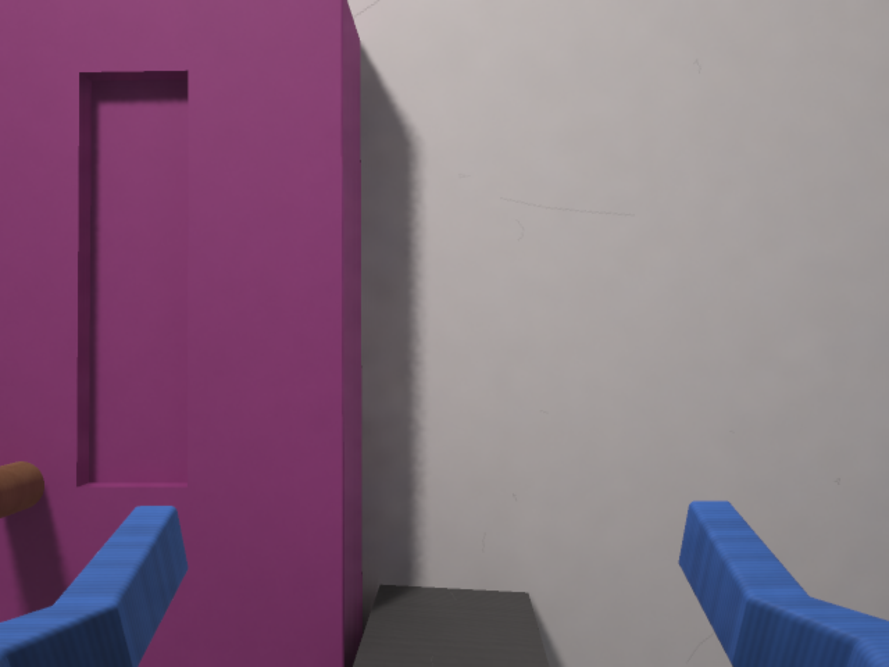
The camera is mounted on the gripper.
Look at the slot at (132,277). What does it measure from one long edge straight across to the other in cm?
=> 3.3
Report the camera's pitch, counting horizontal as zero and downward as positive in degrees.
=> 88
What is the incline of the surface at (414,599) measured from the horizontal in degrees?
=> 90
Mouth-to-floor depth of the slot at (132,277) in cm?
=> 0.6
